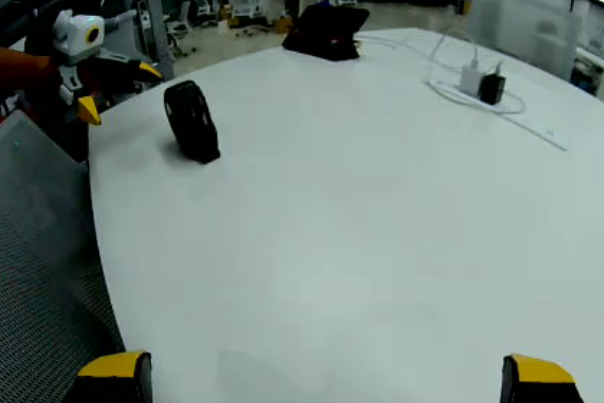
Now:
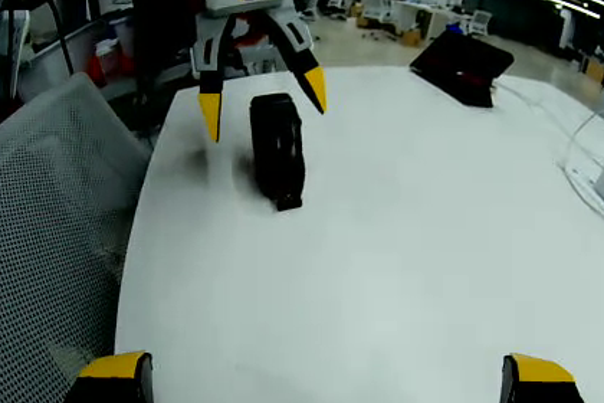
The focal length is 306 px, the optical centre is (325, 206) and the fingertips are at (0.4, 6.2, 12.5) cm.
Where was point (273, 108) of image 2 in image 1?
[181, 91]
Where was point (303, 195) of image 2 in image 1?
[220, 147]
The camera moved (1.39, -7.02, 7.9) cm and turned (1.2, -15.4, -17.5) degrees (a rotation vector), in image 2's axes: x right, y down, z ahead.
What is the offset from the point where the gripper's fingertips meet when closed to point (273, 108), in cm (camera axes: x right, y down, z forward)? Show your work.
Match in image 1: (181, 91)
Lens distortion: too large to triangulate
Estimated depth ≈ 27.3 cm
Right of the camera ≈ -4.9 cm
Down from the camera ≈ -9.1 cm
Offset = (right, down, depth) - fingertips = (-4.9, -9.1, 27.3) - (0.4, 6.2, 12.5) = (-5.3, -15.3, 14.8) cm
Between the fingers? no
